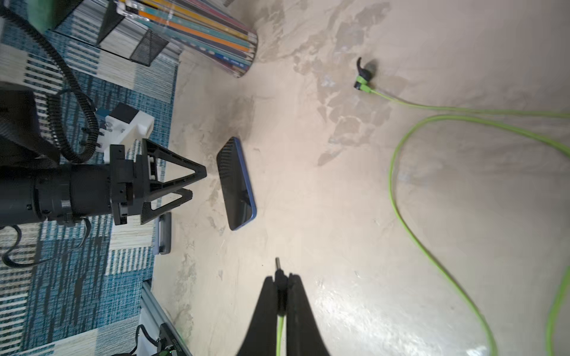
How far away from the viewer does the point at (336, 295) sit? Report lengths in cm. Digits only.
Answer: 21.6
i need the depth for the point at (492, 62)
Report lengths in cm. Digits only.
Answer: 15.2
Tell me the distance from the viewpoint to the point at (421, 113). Report lengths in cm. Digits only.
Answer: 18.0
